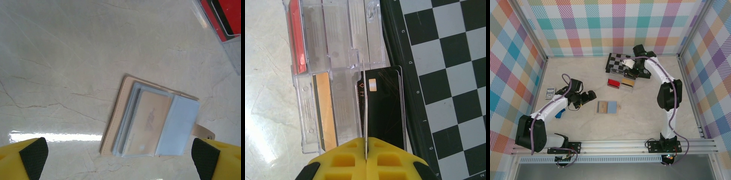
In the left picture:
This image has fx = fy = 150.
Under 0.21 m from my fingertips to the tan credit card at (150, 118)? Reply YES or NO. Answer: YES
